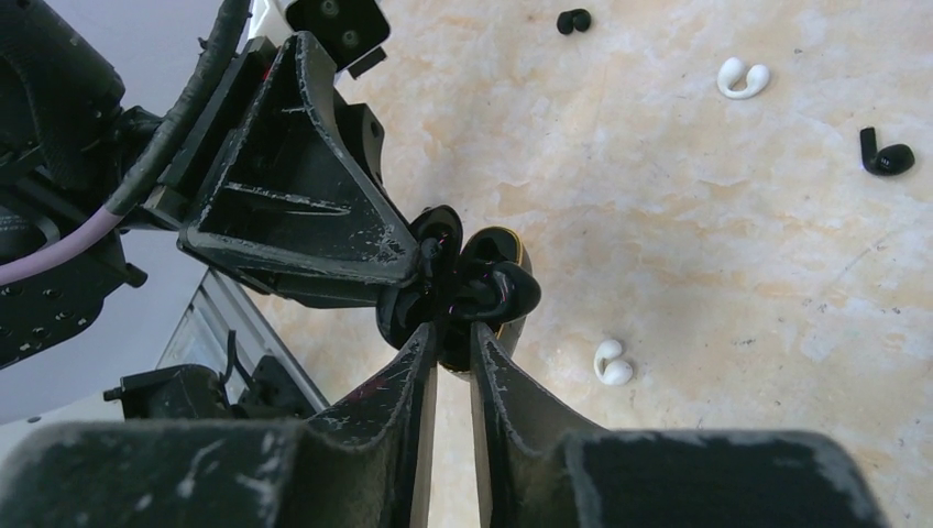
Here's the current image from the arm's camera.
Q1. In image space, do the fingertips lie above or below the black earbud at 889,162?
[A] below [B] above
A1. [A]

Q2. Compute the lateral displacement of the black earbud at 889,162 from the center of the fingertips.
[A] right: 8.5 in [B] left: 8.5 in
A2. [A]

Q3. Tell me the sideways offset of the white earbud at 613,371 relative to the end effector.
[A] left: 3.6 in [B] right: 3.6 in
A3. [B]

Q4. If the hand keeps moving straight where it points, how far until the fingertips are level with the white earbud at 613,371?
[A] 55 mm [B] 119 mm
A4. [A]

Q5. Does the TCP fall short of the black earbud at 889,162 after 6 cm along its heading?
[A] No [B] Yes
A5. [B]

